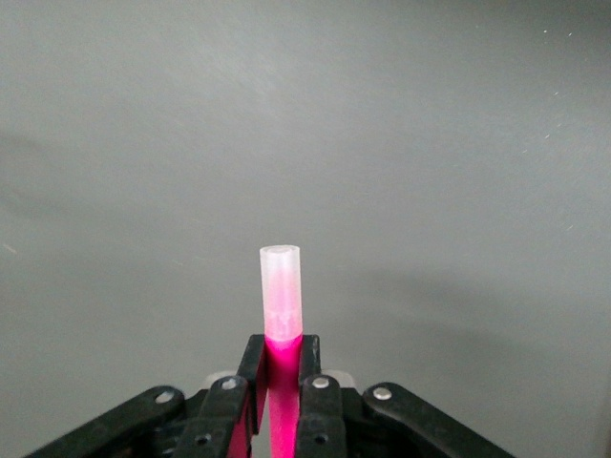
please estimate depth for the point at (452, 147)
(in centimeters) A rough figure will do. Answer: About 37 centimeters.
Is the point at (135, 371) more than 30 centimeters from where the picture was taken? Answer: Yes
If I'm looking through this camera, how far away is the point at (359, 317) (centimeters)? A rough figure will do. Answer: Its depth is about 41 centimeters.
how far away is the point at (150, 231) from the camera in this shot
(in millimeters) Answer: Estimated at 426 millimeters.
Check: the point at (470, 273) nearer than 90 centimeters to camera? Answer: Yes
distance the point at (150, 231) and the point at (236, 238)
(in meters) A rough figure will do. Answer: I get 0.10 meters.
